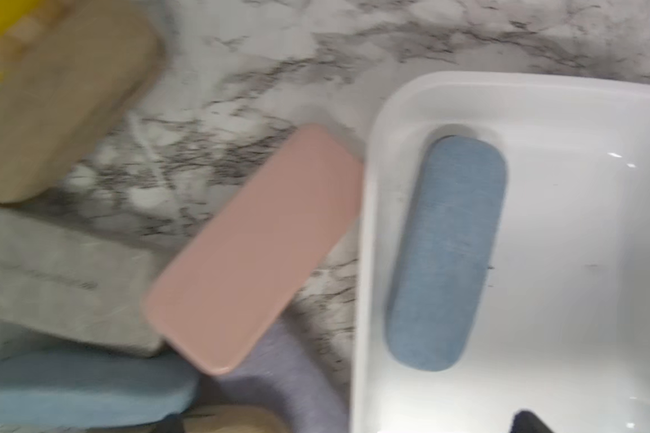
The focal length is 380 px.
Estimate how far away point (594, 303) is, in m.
0.29
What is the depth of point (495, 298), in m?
0.29
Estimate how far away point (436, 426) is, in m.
0.28
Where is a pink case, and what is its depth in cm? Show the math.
Position in the image: (228, 285)
Edge pixels: (174, 347), (346, 150)
Span in the image = √((346 − 174)² + (347 − 150)²) = 262 px
Actual span ≈ 15.4 cm
Depth = focal length × actual span / span in the image = 380 × 15.4 / 262 = 22.3 cm
